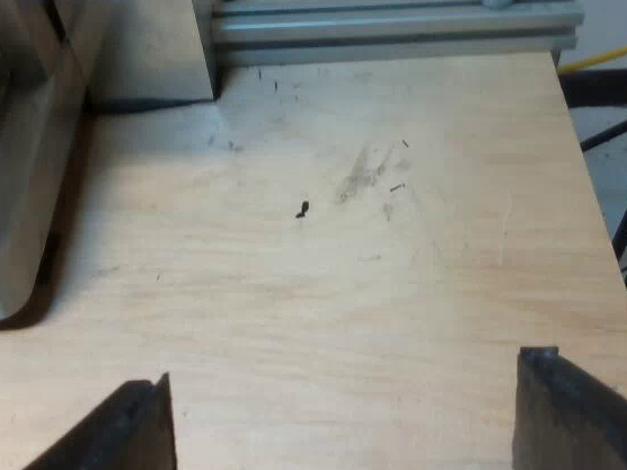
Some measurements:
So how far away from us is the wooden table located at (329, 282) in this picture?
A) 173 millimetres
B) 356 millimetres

B)

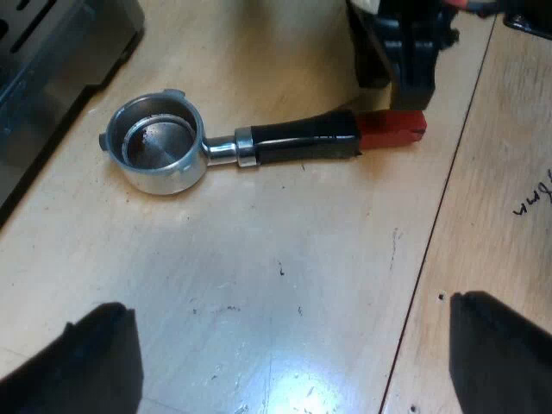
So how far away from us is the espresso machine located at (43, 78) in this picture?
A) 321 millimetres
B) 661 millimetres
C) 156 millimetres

A)

